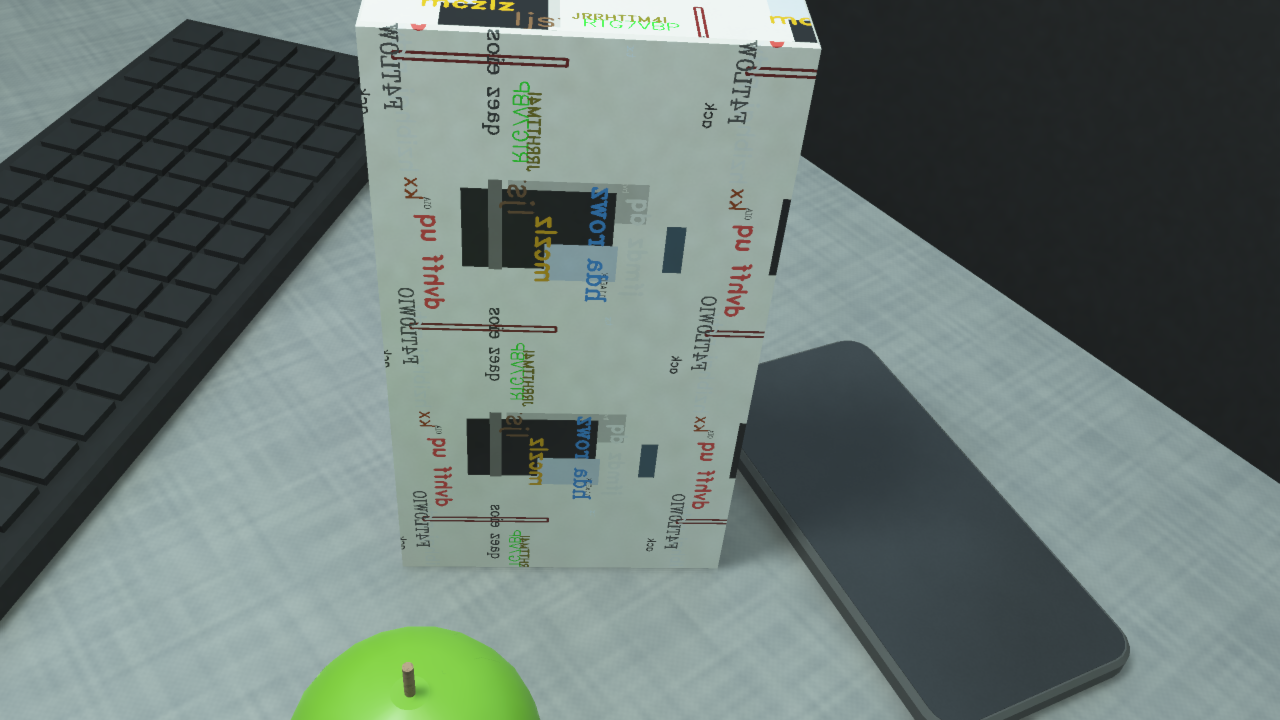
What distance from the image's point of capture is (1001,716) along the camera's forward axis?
1.076ft

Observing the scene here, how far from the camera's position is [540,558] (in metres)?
0.36

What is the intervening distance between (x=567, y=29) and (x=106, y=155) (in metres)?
0.30

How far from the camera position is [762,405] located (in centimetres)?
41.0

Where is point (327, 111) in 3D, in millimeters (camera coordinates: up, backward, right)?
(107, -511, -134)

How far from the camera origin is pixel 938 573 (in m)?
0.36

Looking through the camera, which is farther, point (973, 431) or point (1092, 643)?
point (973, 431)

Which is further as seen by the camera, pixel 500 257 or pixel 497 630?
pixel 497 630

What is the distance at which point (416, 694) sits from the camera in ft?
0.86

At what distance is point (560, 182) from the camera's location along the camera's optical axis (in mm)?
267

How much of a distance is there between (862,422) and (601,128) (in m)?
0.19

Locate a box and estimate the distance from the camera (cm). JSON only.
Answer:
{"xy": [576, 265], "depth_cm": 28.3}

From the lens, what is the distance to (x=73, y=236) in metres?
0.43

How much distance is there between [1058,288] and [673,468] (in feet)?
1.94

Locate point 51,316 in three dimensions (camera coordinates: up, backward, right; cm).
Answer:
(1.5, -40.2, -19.9)

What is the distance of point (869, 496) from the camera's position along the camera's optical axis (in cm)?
38.3

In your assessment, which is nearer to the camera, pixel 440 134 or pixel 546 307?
pixel 440 134

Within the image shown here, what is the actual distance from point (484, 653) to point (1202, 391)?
2.124ft
